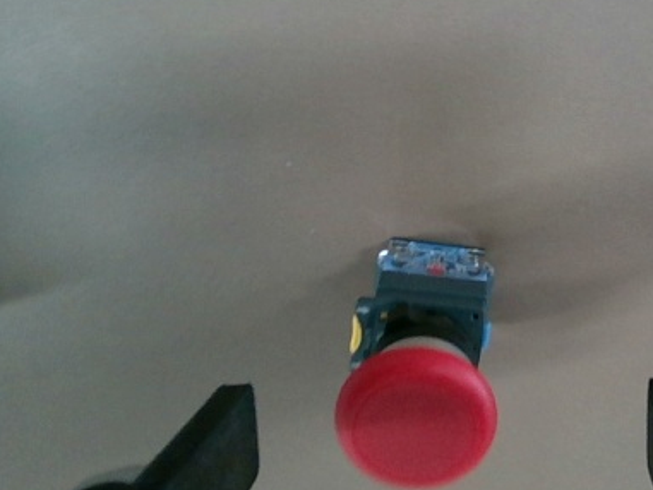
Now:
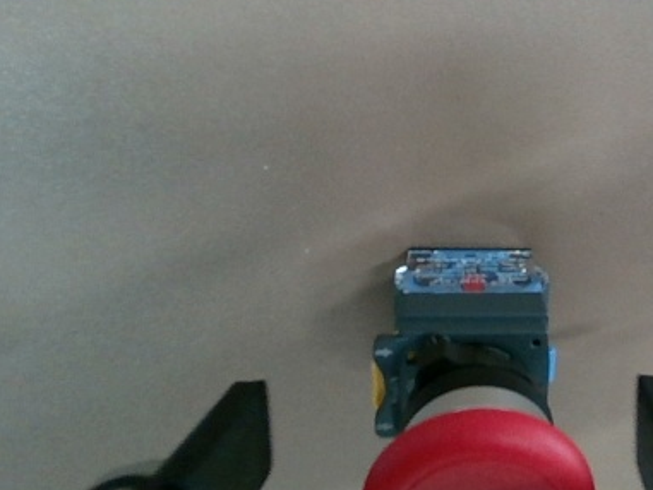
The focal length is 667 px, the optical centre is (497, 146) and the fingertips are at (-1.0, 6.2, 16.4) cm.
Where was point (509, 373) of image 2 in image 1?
[451, 332]
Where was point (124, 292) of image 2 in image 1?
[168, 246]
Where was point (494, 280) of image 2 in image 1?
[452, 268]
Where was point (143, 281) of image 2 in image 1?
[184, 240]
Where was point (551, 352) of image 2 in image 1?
[486, 325]
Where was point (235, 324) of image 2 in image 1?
[251, 281]
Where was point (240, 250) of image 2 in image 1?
[261, 225]
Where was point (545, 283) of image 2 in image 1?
[491, 275]
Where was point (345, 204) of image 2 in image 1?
[345, 198]
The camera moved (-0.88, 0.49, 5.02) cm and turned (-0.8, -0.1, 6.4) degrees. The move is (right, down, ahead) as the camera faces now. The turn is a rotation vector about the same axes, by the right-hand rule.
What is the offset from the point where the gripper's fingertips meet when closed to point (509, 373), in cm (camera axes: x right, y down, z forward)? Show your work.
Same point in image 1: (451, 332)
Lens distortion: small
Without the rotation = (451, 332) rotated by (0.8, 0.1, -6.4) degrees = (473, 326)
Disparity in y = 326 - 373 = -47 px
Pixels from centre = 326 - 146 = 180 px
Depth = (focal length × move down - pixels from centre × move ahead) / disparity = (667 × 0.49 - 180 × 5.02) / (-47) = (326.83 - 903.6) / (-47) = -576.77 / (-47) = 12.3 cm
Right of the camera = (x - centre x) × depth / focal length = (509 - 497) × 12.3 / 667 = 0.2 cm
Down from the camera = (y - centre y) × depth / focal length = (373 - 146) × 12.3 / 667 = 4.2 cm
Offset = (right, down, depth) - fingertips = (0.2, 4.2, 12.3) - (-1.0, 6.2, 16.4) = (1.2, -2.0, -4.1) cm
Between the fingers? no
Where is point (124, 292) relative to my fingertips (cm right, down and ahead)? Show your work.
Same point in image 1: (168, 246)
Lens distortion: small
Without the rotation = (168, 246) rotated by (0.8, 0.1, -6.4) degrees = (183, 272)
Disparity in x = 183 - 124 = 59 px
Pixels from centre = 183 - 497 = -314 px
Depth = (focal length × move right - pixels from centre × move ahead) / disparity = (667 × (-0.88) - (-314) × 5.02) / 59 = (-586.96 - (-1576.28)) / 59 = 989.32 / 59 = 16.8 cm
Right of the camera = (x - centre x) × depth / focal length = (124 - 497) × 16.8 / 667 = -9.4 cm
Down from the camera = (y - centre y) × depth / focal length = (292 - 146) × 16.8 / 667 = 3.7 cm
Offset = (right, down, depth) - fingertips = (-9.4, 3.7, 16.8) - (-1.0, 6.2, 16.4) = (-8.4, -2.5, 0.4) cm
Between the fingers? no
